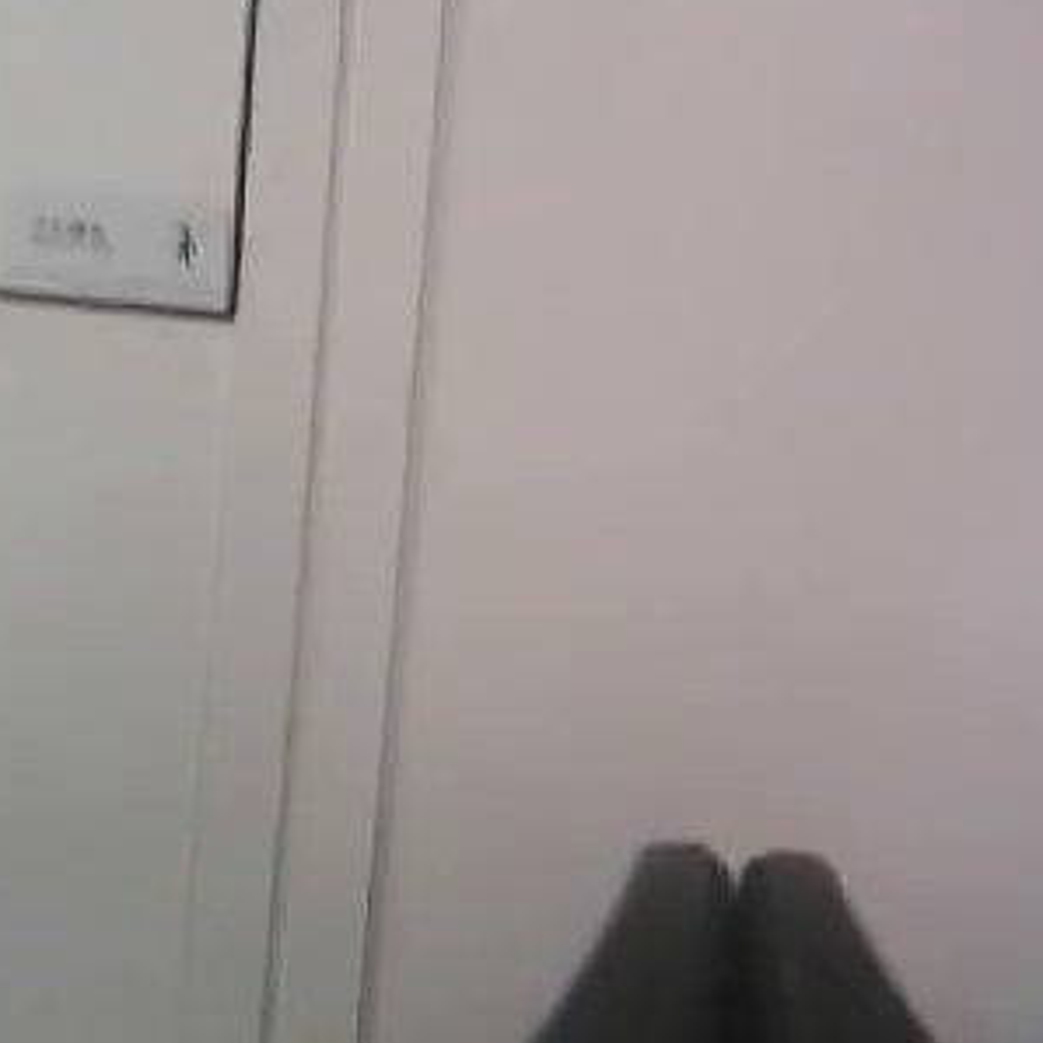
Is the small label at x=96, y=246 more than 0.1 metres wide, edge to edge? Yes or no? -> no
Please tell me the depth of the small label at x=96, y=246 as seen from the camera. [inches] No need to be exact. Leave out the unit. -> 44
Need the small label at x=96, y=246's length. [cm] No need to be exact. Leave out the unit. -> 14
